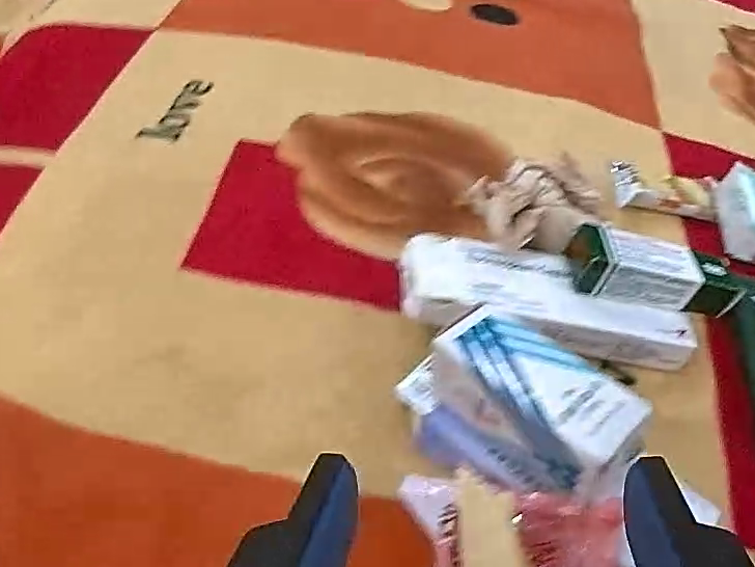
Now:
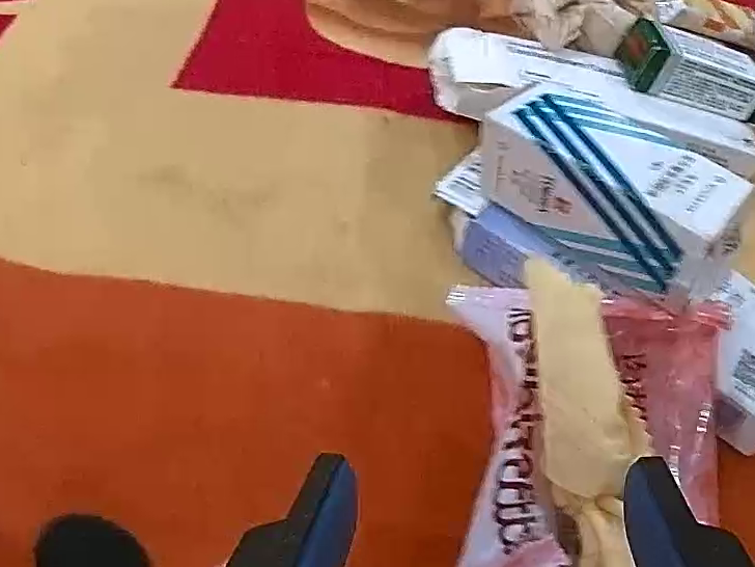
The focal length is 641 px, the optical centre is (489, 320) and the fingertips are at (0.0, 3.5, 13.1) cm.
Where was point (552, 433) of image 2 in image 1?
out of view
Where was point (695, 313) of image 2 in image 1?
[597, 510]
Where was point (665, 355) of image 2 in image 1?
[572, 541]
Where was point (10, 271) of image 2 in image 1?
[41, 423]
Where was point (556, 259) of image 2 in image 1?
[490, 455]
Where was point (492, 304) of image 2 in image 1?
[433, 496]
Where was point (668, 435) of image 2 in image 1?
out of view
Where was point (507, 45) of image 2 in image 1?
[467, 251]
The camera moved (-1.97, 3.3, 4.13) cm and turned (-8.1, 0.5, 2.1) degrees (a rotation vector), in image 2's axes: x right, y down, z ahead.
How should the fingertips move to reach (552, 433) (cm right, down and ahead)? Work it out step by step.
In image 1: out of view, so can't triangulate
Estimated depth ≈ 13.8 cm
Right of the camera = (x - centre x) · depth / focal length = (552 - 489) · 13.8 / 641 = 1.4 cm
Down from the camera = (y - centre y) · depth / focal length = (433 - 320) · 13.8 / 641 = 2.4 cm
From the fingertips = (right, down, depth) - fingertips = (1.4, 2.4, 13.8) - (0.0, 3.5, 13.1) = (1.4, -1.1, 0.7) cm
Between the fingers? maybe
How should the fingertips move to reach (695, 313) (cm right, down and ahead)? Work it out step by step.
In image 1: (597, 510)
Lens distortion: small
Corrected for the turn = (597, 510) rotated by (8.1, -0.5, -2.1) degrees = (593, 411)
Shift in x = 593 - 695 = -102 px
Pixels from centre = 593 - 489 = 104 px
Depth = (focal length · move right - pixels from centre · move ahead) / shift = (641 · (-1.97) - 104 · 4.13) / (-102) = (-1262.77 - 429.52) / (-102) = -1692.29 / (-102) = 16.6 cm
Right of the camera ≈ 5.5 cm
Down from the camera ≈ -0.2 cm
From the fingertips = (right, down, depth) - fingertips = (5.5, -0.2, 16.6) - (0.0, 3.5, 13.1) = (5.5, -3.7, 3.5) cm
Between the fingers? no
